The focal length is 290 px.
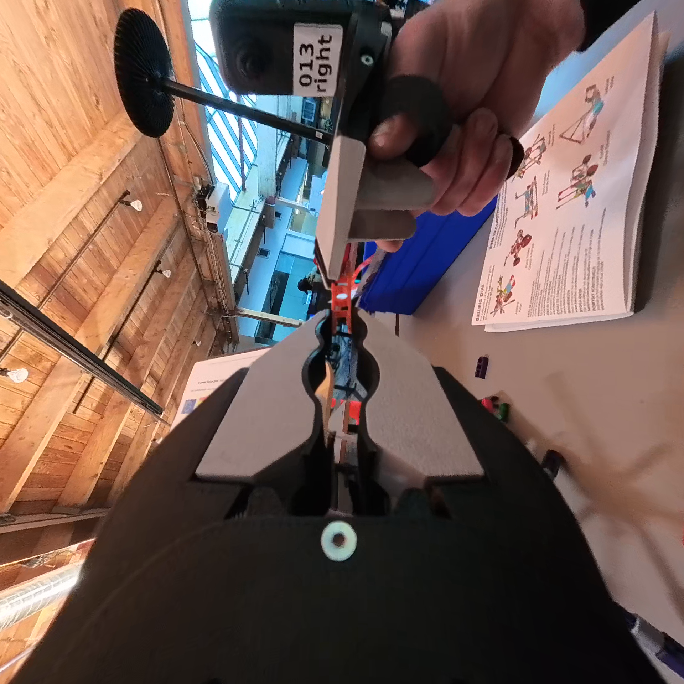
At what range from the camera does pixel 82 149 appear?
108.29 inches

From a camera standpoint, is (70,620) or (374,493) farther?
(374,493)

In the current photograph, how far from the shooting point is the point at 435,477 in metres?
0.063

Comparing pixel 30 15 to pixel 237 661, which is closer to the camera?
pixel 237 661

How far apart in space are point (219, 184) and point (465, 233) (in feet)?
16.423

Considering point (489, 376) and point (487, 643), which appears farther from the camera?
point (489, 376)

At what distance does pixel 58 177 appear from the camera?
2.546 metres

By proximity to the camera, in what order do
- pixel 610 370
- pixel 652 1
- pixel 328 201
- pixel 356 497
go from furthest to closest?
pixel 356 497, pixel 652 1, pixel 610 370, pixel 328 201

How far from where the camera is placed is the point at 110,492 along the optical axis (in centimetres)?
444.7

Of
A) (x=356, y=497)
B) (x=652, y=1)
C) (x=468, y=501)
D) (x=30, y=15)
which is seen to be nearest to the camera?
(x=468, y=501)

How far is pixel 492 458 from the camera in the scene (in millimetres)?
67

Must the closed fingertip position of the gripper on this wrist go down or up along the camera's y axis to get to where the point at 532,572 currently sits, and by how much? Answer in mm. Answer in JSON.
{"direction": "down", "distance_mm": 52}

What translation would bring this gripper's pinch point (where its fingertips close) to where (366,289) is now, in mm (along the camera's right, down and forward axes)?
(41, -74, 341)

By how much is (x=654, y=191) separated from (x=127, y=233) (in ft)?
15.555

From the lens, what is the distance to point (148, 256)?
3.841 m

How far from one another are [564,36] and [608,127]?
0.077m

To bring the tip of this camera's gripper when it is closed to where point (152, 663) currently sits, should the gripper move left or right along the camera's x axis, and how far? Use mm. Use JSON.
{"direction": "left", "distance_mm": 25}

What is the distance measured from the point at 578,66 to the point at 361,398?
394.8cm

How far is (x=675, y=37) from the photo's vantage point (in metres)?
0.192

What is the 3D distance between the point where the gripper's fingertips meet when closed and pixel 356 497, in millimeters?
1300

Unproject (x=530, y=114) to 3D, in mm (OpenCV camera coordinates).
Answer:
(119, -143, 181)

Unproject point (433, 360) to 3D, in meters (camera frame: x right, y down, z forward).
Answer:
(0.136, 0.027, 0.428)

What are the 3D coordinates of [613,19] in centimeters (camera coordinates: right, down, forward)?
(14.6, -17.4, 15.5)

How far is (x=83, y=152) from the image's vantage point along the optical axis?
2741 mm

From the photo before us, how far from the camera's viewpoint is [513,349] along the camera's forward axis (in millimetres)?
275

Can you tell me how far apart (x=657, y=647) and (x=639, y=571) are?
0.037 meters

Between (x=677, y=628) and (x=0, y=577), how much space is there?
15.155 feet
